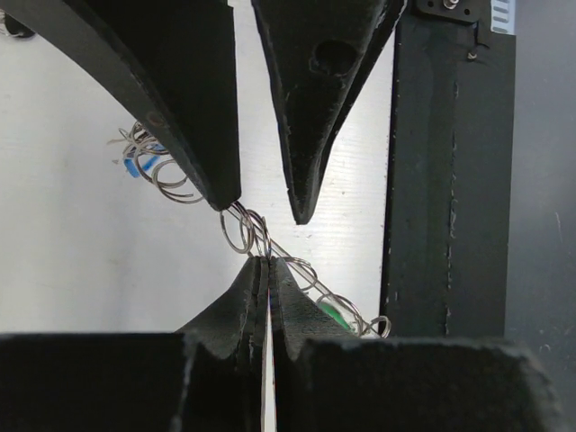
Query: In this picture, how far from the camera is the spot at (444,304)?
Result: Around 14.6 in.
Query: What is the distance between the camera and the spot at (405,28)?
Result: Around 14.6 in.
Query: Please tell me whether the spot at (556,138) or the spot at (200,295) is farther from the camera.
Result: The spot at (556,138).
Query: Out of the spot at (74,305) and the spot at (490,280), which is closer in?
Result: The spot at (74,305).
Query: the camera and the spot at (396,149) less than 30 in apart? (Y/N)
Result: Y.
